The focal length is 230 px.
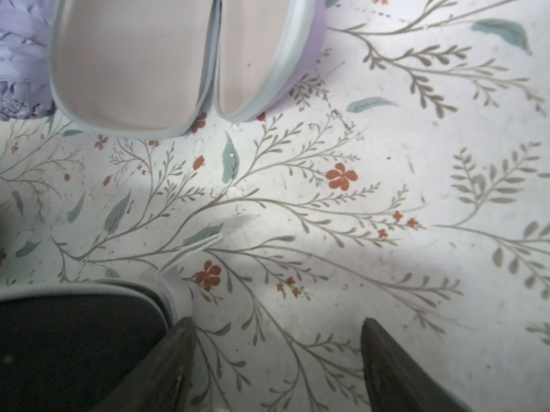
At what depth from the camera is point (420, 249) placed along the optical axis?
0.330 feet

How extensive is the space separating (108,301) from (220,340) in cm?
5.6

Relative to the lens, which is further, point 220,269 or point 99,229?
point 99,229

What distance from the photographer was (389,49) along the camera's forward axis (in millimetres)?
123

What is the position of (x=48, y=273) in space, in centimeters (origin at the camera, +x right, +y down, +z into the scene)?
(-17.4, 4.8, 17.9)

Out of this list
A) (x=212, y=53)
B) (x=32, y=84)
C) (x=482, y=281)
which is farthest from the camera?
(x=32, y=84)

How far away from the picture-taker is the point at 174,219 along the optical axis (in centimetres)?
14.9

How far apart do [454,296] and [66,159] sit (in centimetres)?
28.6

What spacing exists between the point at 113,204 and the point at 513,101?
0.24 metres

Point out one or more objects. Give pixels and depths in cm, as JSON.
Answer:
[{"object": "open lilac sleeve", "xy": [165, 64], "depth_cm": 16.3}, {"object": "lilac umbrella", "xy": [11, 71], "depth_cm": 19.2}]

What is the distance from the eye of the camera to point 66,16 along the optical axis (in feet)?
0.45

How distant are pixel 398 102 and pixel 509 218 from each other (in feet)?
0.22

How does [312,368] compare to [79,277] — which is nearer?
[312,368]

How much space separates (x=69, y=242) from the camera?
17.9 cm

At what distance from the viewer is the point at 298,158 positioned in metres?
0.13

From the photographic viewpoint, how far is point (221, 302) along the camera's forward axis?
0.417 ft

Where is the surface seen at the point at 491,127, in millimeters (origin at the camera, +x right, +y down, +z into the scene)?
(96, -32, 100)

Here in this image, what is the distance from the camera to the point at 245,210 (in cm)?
13.3
